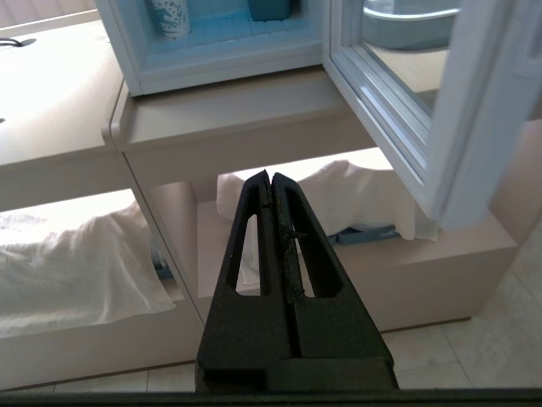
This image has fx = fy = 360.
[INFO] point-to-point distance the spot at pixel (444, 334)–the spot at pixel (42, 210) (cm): 124.8
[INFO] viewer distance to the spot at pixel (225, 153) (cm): 60.8
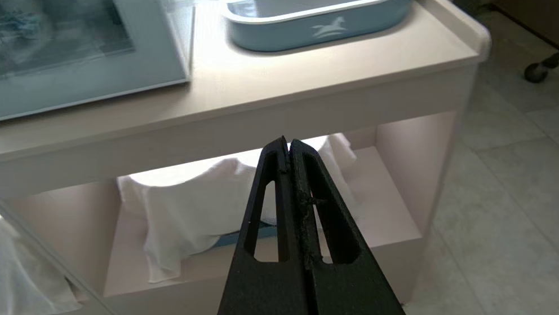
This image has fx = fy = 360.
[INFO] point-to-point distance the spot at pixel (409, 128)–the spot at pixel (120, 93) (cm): 61.8
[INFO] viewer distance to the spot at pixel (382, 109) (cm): 59.8
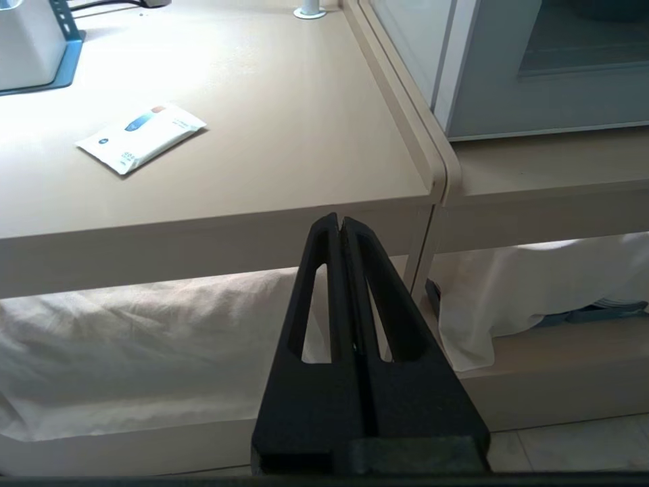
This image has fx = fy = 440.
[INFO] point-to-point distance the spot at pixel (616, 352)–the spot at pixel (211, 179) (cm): 86.4
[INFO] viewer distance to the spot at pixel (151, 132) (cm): 51.2
